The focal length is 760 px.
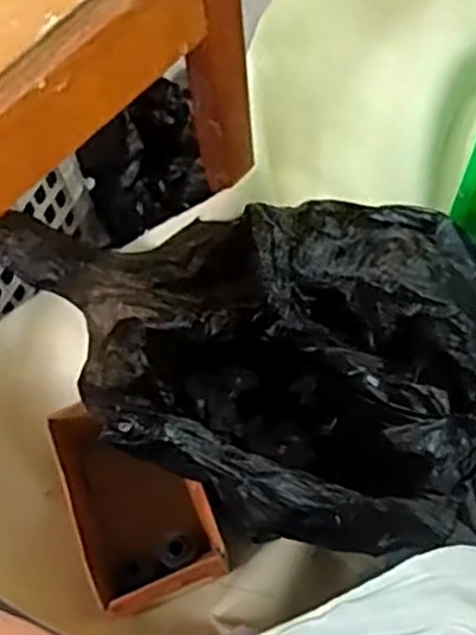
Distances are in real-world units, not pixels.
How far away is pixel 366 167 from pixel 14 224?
0.546 metres

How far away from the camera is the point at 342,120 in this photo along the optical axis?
119.1cm

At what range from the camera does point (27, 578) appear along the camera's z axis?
35.73 inches

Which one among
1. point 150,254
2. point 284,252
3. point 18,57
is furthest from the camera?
point 150,254

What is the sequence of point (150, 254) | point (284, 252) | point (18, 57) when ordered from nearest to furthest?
point (18, 57) < point (284, 252) < point (150, 254)

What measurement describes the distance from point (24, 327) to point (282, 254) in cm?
33.9

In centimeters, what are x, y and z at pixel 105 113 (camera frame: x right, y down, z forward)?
(-10.2, -16.0, 64.3)

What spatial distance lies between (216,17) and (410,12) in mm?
712

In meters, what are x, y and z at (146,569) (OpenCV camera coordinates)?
(-0.100, 0.279, 0.827)

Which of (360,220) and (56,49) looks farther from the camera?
(360,220)

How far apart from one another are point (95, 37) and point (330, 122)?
0.679 meters

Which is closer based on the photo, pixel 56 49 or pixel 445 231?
pixel 56 49

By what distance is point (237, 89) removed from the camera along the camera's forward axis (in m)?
0.780

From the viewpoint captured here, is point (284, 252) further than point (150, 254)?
No

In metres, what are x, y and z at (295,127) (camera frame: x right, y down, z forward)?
(0.090, -0.279, 1.171)

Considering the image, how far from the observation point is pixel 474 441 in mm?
683

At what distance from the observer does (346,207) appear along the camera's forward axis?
3.154 ft

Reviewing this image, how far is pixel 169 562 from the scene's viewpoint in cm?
83.3

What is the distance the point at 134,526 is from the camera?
87.2 centimetres

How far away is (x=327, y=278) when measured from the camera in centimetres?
88.9

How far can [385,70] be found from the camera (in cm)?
123.9

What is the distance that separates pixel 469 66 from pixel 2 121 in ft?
2.916

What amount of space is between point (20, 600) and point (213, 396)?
0.329 metres
